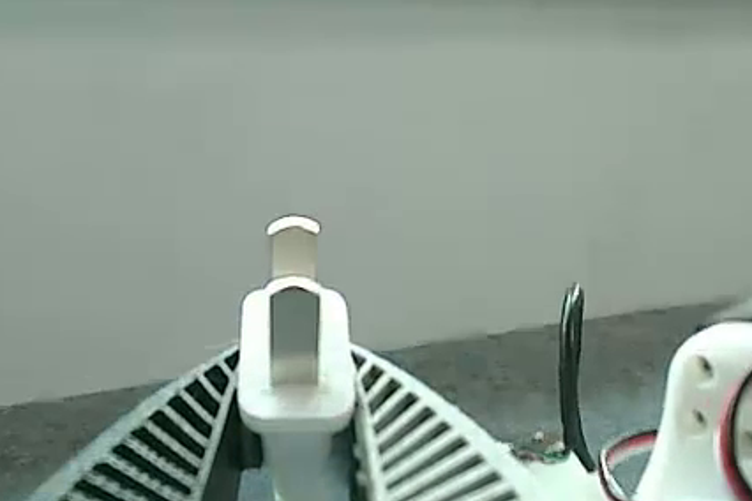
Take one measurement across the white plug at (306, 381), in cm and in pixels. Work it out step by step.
Physical span ≈ 1.7 cm
Opposite edges: (239, 381), (353, 381)
Apparent span = 353 - 239 = 114 px
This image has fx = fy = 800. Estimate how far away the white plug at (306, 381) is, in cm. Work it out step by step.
Distance from the camera = focal length × physical span / apparent span = 800 × 1.7 / 114 = 11.9 cm
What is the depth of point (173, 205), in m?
0.449
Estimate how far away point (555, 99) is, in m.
0.513
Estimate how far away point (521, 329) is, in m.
0.568
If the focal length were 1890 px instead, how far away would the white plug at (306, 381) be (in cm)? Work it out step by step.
Distance from the camera = focal length × physical span / apparent span = 1890 × 1.7 / 114 = 28.2 cm
